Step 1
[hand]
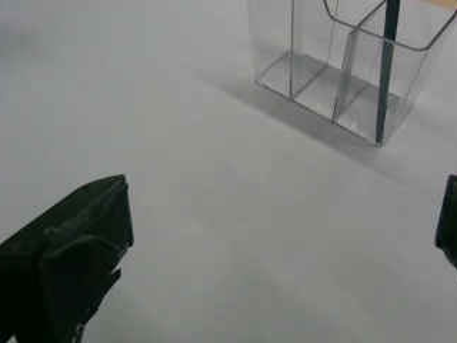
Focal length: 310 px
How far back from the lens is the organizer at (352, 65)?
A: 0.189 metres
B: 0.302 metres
A

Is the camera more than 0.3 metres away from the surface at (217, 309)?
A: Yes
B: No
B

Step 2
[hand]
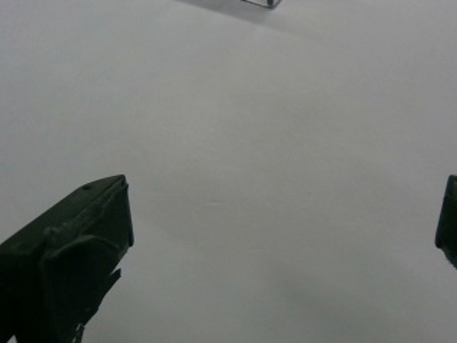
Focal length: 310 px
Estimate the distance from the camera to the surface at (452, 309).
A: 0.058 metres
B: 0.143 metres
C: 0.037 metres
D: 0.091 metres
B

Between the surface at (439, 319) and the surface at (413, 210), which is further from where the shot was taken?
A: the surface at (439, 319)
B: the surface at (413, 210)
B

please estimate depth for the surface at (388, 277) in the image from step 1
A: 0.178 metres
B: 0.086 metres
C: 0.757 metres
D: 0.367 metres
A

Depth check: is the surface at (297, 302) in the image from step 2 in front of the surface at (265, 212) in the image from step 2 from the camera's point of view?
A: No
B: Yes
B

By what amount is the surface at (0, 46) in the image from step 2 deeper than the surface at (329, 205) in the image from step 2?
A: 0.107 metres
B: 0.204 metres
A

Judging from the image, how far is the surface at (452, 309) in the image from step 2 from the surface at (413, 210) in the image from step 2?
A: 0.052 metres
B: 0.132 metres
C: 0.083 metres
A

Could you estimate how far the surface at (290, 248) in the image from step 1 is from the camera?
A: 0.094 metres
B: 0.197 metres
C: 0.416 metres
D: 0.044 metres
B

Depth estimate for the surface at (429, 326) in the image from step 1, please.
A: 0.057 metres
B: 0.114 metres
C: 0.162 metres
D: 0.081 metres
C

